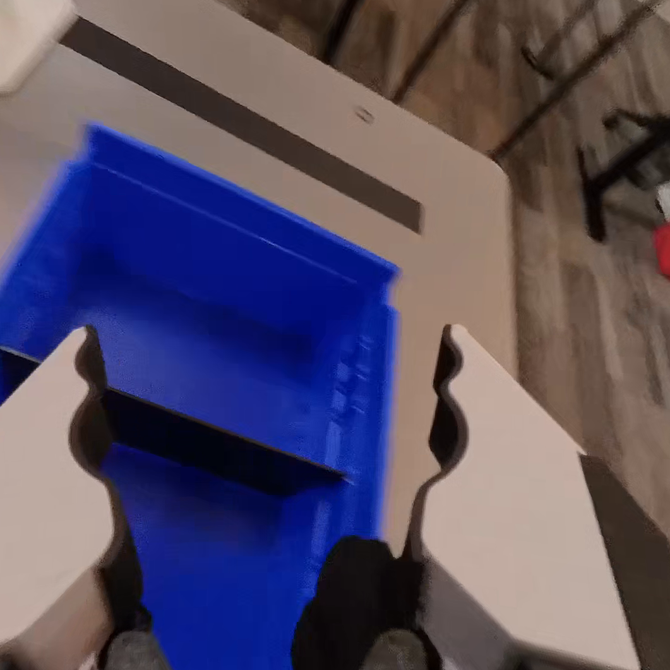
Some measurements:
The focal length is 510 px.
How far does pixel 379,223 lie from the point of view of this shot (inches)? Just the number.

21.1

Measure the straight-line distance from pixel 369,586 to the black divider at pixel 223,448. Use inches. Just the number.

4.3

How far does the camera sit from the black divider at pixel 223,448 (inches)? Just the number.

11.2

does pixel 406,588 sit further than 6in away from the lens
Return a boolean.

true

Using depth, how far is pixel 70,462 from pixel 598,258 (inches)? Just the number.

94.6

Calculate the distance from pixel 379,223 to pixel 300,478. Use inches. Just the number.

12.3

Guess how far pixel 432,225 is from the lens. Use inches. Just the number.

22.7

